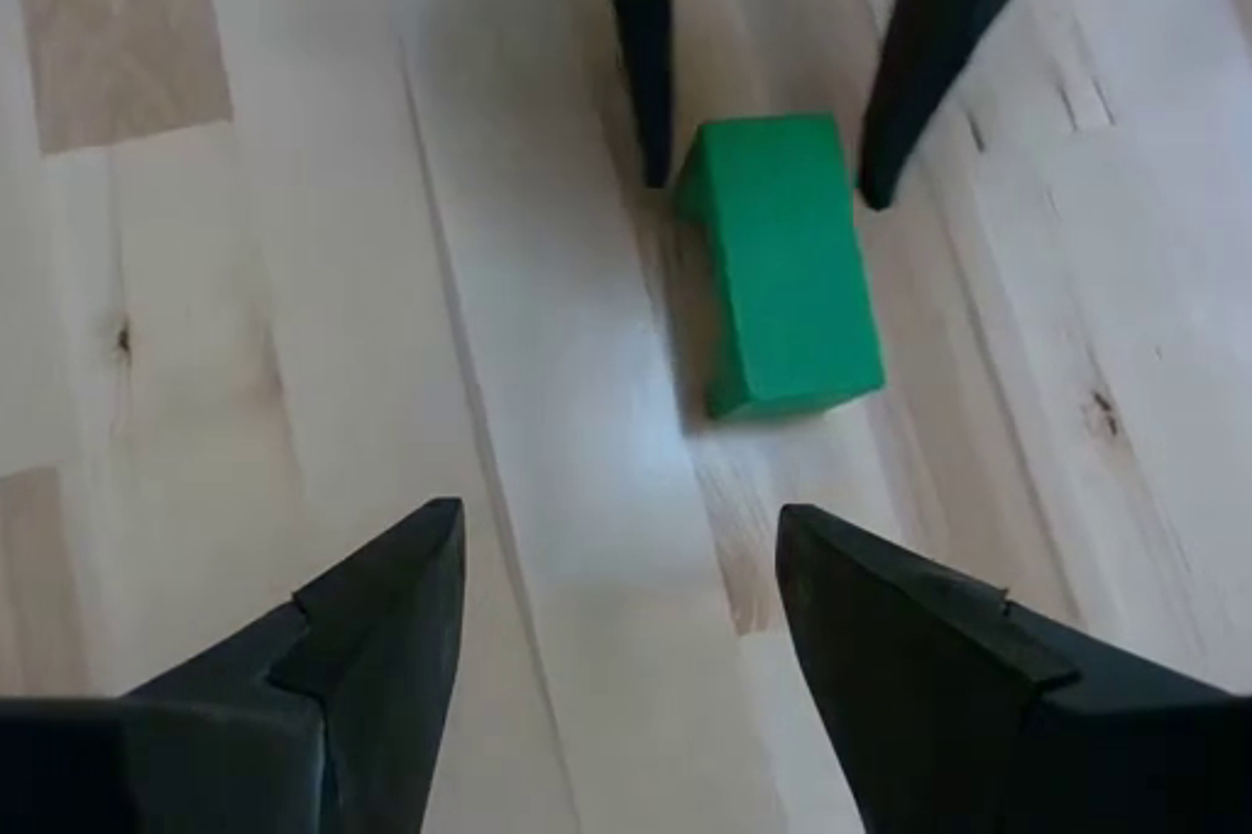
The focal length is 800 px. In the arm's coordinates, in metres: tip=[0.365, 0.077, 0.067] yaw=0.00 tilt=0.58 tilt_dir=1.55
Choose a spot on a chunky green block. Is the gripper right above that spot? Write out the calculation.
Chunky green block: pixel (766, 177)
Spot straight below the gripper: (600, 548)
Error right in the image ≈ 0.033 m
Error up in the image ≈ 0.074 m
Image right, in the arm's axes = (cos(yaw), sin(yaw)) = (cos(0.00), sin(0.00)) = (1.000, 0.000)
Image up, in the arm's axes = (-sin(yaw), cos(yaw)) = (0.000, 1.000)
Move = error right × image right + error up × image up = 0.033 × (1.000, 0.000) + 0.074 × (0.000, 1.000) = (0.033, 0.074) m
Goal = tip + move = (0.365, 0.077) + (0.033, 0.074) = (0.398, 0.151) m
Length of the move = √(0.033² + 0.074²) = 0.081 m
Lined up (within 0.02 m)? 0.081 ≥ 0.02, so no
